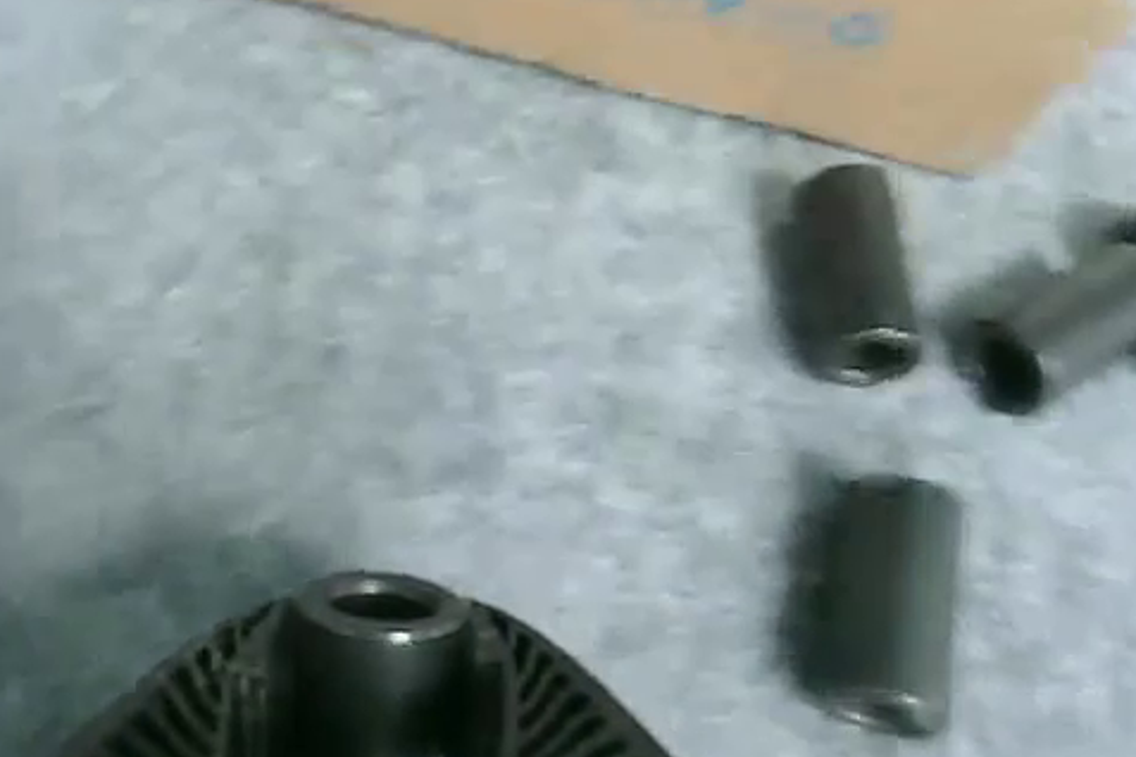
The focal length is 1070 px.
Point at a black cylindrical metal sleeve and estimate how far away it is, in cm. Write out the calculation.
Location: (882, 639)
Edges: (874, 727), (893, 476)
Apparent size = √((893 - 874)² + (727 - 476)²) = 252 px
Physical size ≈ 3.6 cm
Depth = focal length × physical size / apparent size = 1070 × 3.6 / 252 = 15.3 cm
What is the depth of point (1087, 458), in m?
0.180
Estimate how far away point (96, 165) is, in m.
0.181
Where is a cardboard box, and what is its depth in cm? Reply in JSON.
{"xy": [896, 8], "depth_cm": 17.0}
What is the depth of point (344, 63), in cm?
19.6
